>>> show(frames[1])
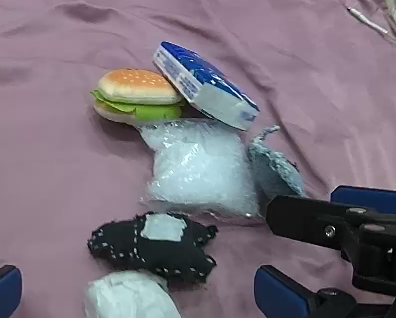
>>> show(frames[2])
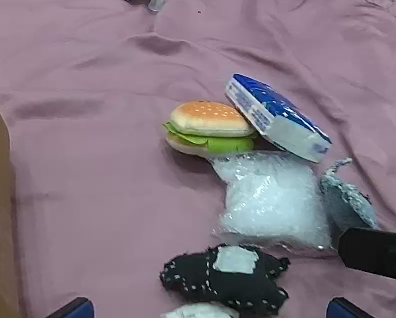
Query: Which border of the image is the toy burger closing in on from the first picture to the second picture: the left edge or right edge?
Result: right edge
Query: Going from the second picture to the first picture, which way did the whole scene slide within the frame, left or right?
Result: left
